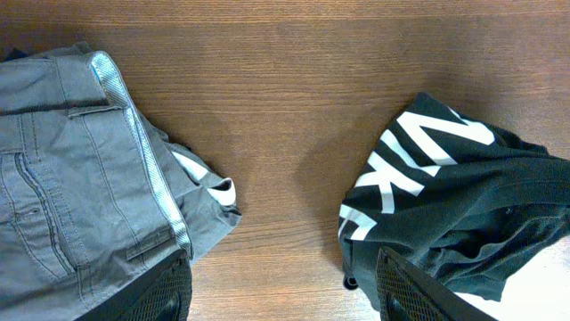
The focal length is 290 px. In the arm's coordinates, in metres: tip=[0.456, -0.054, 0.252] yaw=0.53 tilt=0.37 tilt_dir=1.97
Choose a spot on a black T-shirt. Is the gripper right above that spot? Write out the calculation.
Black T-shirt: at (458, 199)
Where the gripper would land: (274, 170)
Offset right in the picture ~ 0.187 m
Offset up in the picture ~ -0.021 m
Picture right, in the arm's axes = (cos(yaw), sin(yaw)) = (cos(0.53), sin(0.53)) = (0.863, 0.506)
Picture up, in the arm's axes = (-sin(yaw), cos(yaw)) = (-0.506, 0.863)
Move = offset right * picture right + offset up * picture up = 0.187 * (0.863, 0.506) + (-0.021) * (-0.506, 0.863) = (0.172, 0.076) m
Target = tip + move = (0.456, -0.054) + (0.172, 0.076) = (0.628, 0.022) m
Length of the move = sqrt(0.172**2 + 0.076**2) = 0.188 m
Lined up (within 0.02 m)? 0.188 >= 0.02, so no
